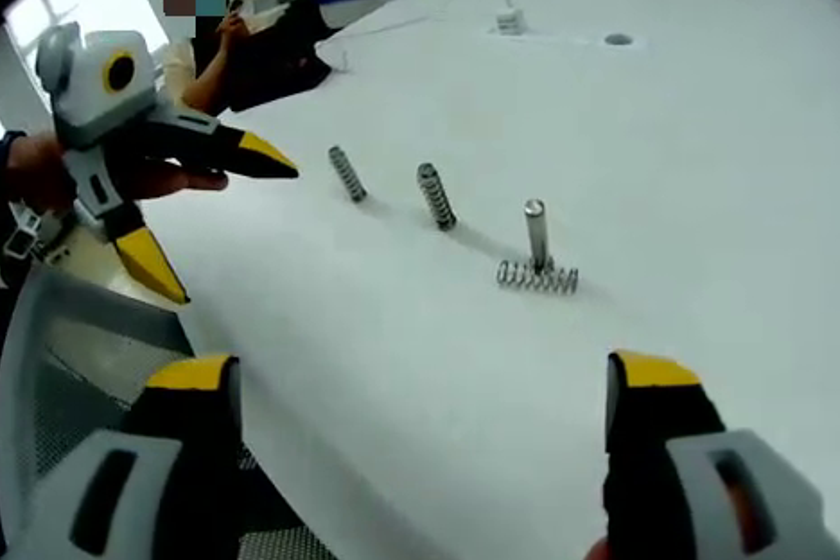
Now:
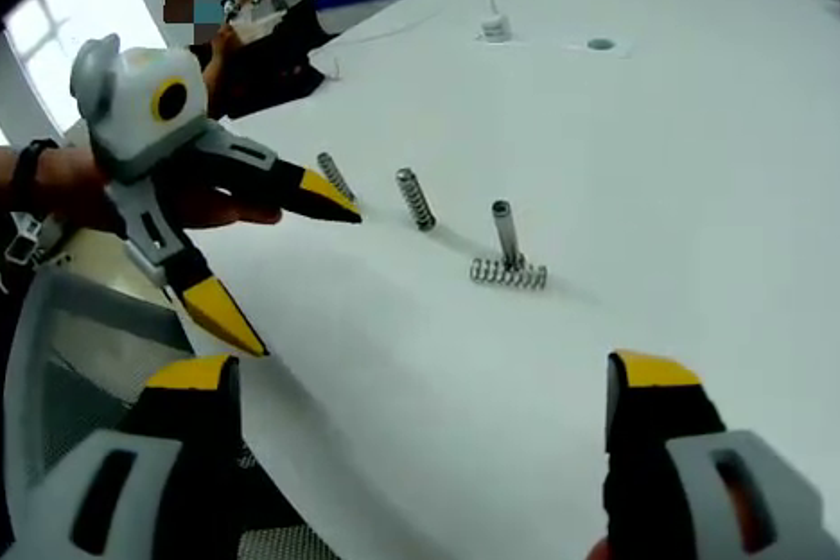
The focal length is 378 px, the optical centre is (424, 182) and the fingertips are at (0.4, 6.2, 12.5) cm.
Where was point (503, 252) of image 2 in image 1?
[532, 254]
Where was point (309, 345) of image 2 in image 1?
[316, 346]
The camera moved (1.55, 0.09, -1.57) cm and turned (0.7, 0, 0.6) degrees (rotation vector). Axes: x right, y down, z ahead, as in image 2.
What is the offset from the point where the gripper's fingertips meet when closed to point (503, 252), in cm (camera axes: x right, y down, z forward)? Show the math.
Match in image 1: (532, 254)
Lens distortion: small
Corrected for the turn = (532, 254) rotated by (-0.7, 0, -0.6) degrees = (533, 258)
Parallax in x = 533 − 503 = 30 px
Pixels from centre = 533 − 424 = 109 px
Depth = (focal length × move right − pixels from centre × move ahead) / parallax = (378 × 1.55 − 109 × (-1.57)) / 30 = (585.9 − (-171.13)) / 30 = 757.03 / 30 = 25.2 cm
Right of the camera ≈ 5.4 cm
Down from the camera ≈ 4.8 cm
From the fingertips = (right, down, depth) − fingertips = (5.4, 4.8, 25.2) − (0.4, 6.2, 12.5) = (5.0, -1.4, 12.7) cm
Would the fingertips close on that exact spot? no
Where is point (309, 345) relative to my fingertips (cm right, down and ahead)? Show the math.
Match in image 1: (316, 346)
Lens distortion: too large to triangulate
Depth ≈ 25.5 cm
Right of the camera ≈ -8.6 cm
Down from the camera ≈ 12.2 cm
From the fingertips = (right, down, depth) − fingertips = (-8.6, 12.2, 25.5) − (0.4, 6.2, 12.5) = (-9.0, 6.0, 13.0) cm
Would the fingertips close on that exact spot? no
